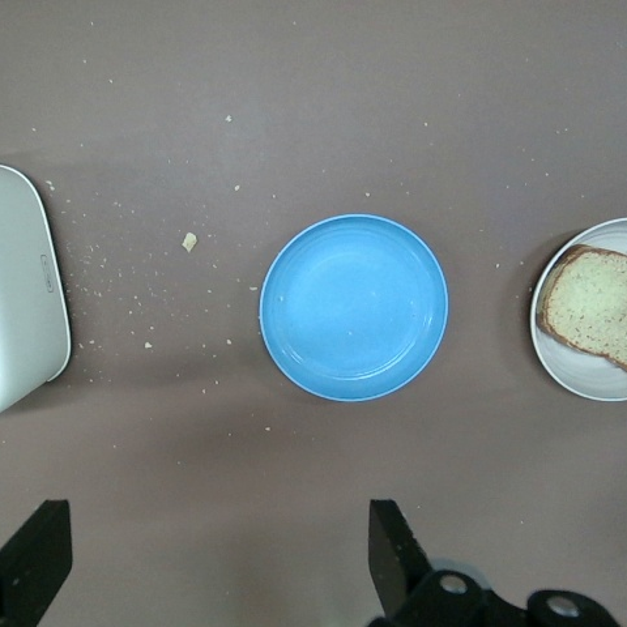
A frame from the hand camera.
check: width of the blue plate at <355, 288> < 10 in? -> Yes
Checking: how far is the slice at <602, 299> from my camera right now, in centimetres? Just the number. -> 53.4
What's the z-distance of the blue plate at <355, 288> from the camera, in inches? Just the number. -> 21.5
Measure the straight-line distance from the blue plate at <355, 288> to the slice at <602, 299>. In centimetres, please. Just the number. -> 26.2
